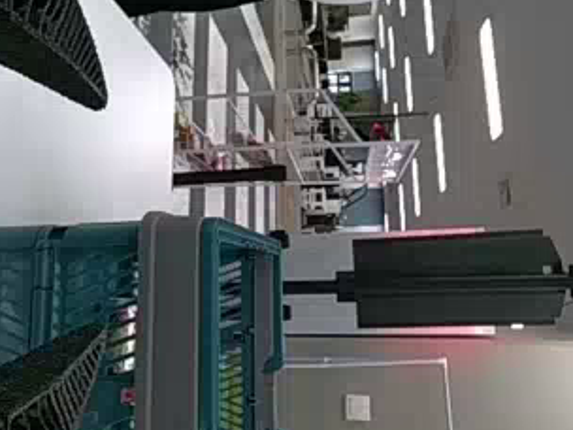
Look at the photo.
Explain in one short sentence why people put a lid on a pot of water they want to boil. A lid traps heat, so the water boils sooner.
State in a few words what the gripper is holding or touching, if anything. Nothing that can be seen
Which one is more in the foreground, the point at column 398, row 404 or the crate at column 174, row 321? the crate at column 174, row 321
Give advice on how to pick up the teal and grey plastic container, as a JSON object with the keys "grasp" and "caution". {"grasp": "hold it firmly by the rim", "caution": "keep it level so the contents don't spill"}
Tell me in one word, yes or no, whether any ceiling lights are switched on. Yes
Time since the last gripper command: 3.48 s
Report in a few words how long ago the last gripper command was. 3.48 s ago
How far away does the point at column 536, row 178 sit from the point where this was shot? Round it. around 3.4 m
